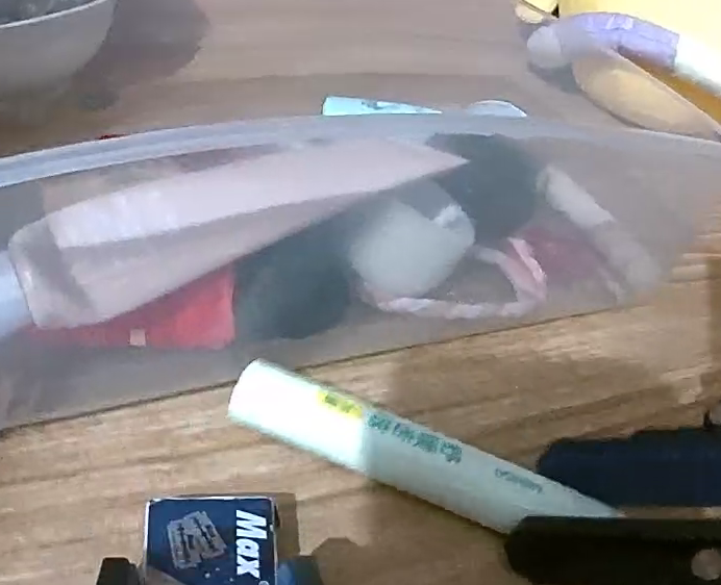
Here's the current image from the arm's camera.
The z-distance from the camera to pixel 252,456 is 14.8 cm.
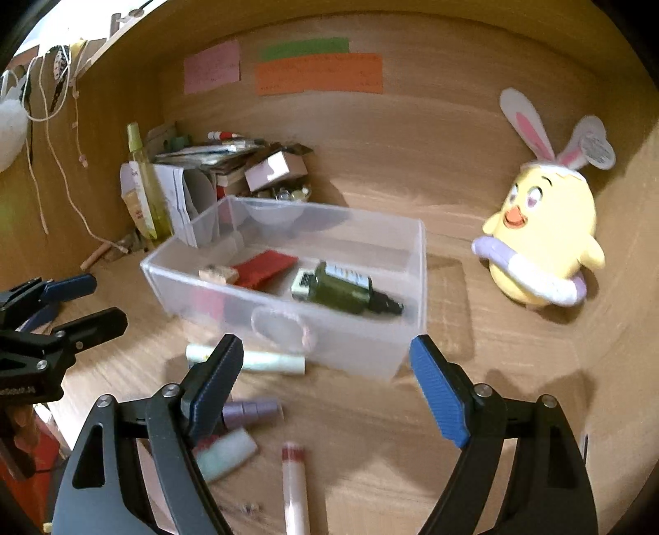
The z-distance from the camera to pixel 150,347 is 22.0 cm.
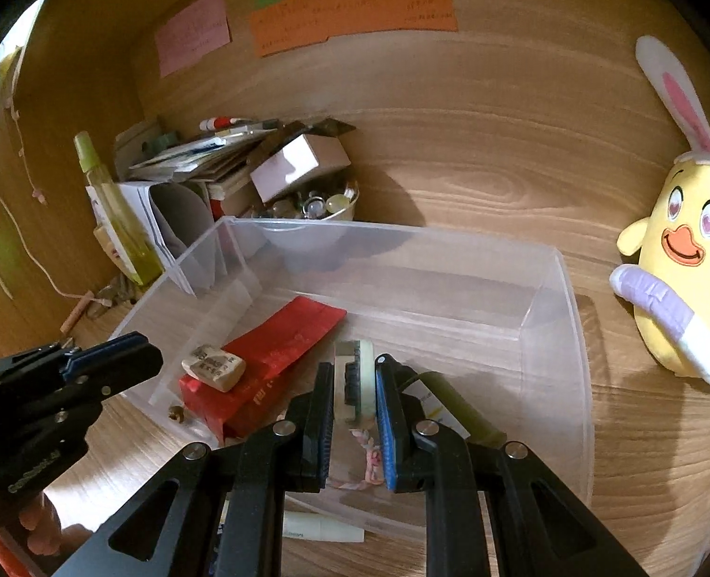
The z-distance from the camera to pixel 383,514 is 12.0 cm.
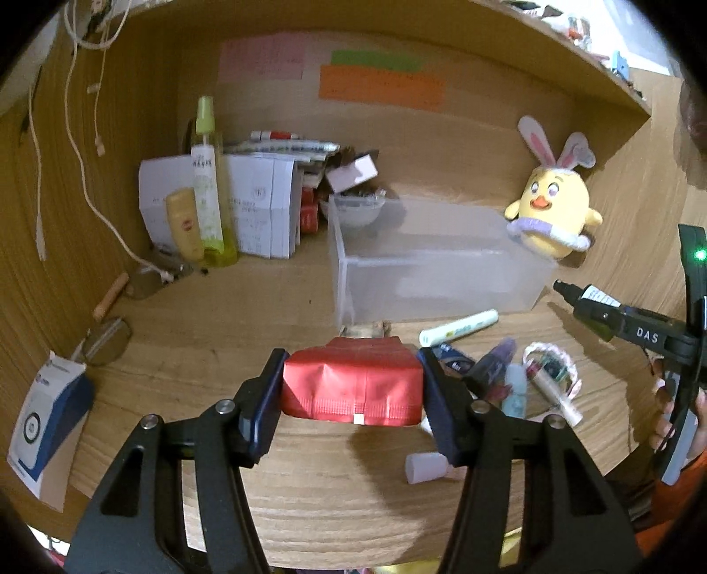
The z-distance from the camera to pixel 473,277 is 24.7 cm.
